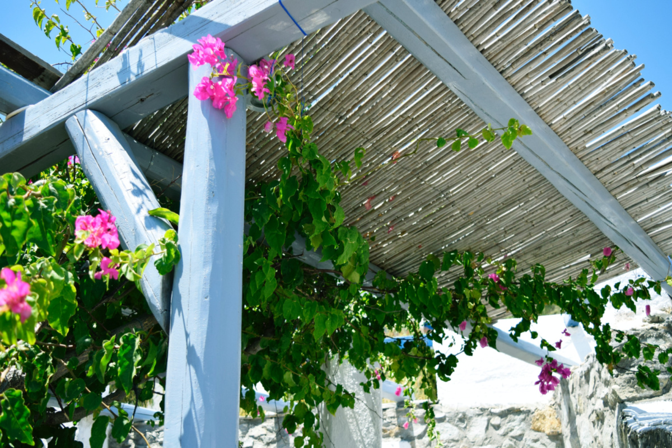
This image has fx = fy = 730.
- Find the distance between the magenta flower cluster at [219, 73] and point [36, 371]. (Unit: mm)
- About 976 mm, straight-line.
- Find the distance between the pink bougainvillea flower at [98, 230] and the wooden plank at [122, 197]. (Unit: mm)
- About 188 mm, straight-line.
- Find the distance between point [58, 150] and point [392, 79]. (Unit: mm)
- About 1042 mm, straight-line.
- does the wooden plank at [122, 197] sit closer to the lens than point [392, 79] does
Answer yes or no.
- yes
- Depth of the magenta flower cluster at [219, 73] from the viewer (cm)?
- Roughly 177.6 cm.
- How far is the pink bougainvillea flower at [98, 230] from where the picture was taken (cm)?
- About 160.1 cm from the camera.
